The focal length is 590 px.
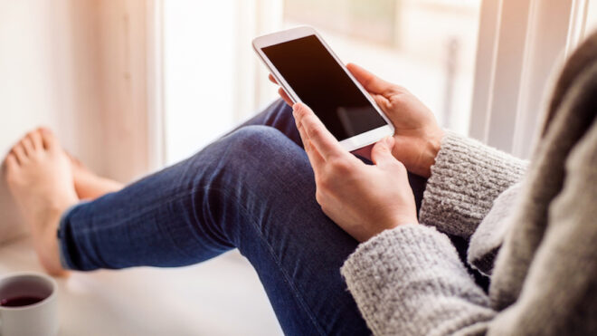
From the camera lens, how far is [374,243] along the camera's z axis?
48cm

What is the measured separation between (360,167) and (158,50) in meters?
0.67

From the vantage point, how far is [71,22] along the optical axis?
112 centimetres

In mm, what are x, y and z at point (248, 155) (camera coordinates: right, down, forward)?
(-58, -15, 679)

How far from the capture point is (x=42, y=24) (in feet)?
3.48

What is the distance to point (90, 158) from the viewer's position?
123 centimetres

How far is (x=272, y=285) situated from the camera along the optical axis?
0.61 meters

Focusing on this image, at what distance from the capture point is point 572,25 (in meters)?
0.79

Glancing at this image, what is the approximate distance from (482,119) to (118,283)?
2.16ft

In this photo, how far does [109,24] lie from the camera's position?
1155 millimetres

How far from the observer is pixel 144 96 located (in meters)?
1.15

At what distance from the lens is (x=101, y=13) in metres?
1.16

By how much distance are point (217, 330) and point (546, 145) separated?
27.4 inches

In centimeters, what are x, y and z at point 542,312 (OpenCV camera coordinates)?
(12, 7, 30)

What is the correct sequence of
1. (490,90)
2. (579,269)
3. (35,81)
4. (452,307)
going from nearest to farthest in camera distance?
1. (579,269)
2. (452,307)
3. (490,90)
4. (35,81)

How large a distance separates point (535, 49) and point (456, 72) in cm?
16

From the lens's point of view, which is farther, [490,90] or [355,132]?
[490,90]

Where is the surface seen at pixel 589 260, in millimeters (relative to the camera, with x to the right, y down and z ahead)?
(139, 44, 282)

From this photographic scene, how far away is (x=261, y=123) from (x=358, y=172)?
0.30 m

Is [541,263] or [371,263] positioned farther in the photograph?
[371,263]

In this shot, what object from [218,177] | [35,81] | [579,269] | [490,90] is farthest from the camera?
[35,81]

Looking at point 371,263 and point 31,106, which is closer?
point 371,263

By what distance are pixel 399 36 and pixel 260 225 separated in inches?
21.0
